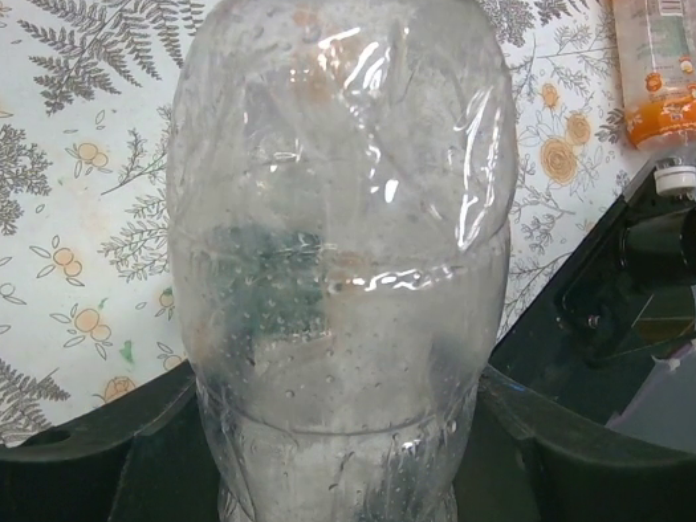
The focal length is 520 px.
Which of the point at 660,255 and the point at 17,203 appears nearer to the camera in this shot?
the point at 17,203

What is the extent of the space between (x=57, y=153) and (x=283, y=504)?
0.854 ft

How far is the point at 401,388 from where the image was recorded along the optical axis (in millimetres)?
95

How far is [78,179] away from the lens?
0.943ft

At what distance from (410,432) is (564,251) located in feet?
1.21

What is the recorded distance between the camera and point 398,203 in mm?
91

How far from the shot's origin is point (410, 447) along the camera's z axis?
0.323 ft

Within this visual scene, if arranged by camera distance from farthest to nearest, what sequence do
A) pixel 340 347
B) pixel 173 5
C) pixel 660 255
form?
1. pixel 660 255
2. pixel 173 5
3. pixel 340 347

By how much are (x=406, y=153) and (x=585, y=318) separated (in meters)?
0.38

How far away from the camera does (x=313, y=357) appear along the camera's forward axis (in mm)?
93

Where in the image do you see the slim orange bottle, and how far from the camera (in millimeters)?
[658, 52], 440 millimeters

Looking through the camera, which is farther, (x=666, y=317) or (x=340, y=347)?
(x=666, y=317)

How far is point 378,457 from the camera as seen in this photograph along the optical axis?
0.318ft

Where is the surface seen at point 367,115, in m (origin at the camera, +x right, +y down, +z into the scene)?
(0.003, -0.024, 0.089)

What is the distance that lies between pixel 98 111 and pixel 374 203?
0.26 m

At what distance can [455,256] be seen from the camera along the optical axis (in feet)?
0.31

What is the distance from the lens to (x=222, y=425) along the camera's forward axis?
0.10 m

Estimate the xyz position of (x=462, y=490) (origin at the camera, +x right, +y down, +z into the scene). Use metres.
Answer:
(0.024, 0.048, 0.106)

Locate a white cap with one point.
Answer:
(676,179)
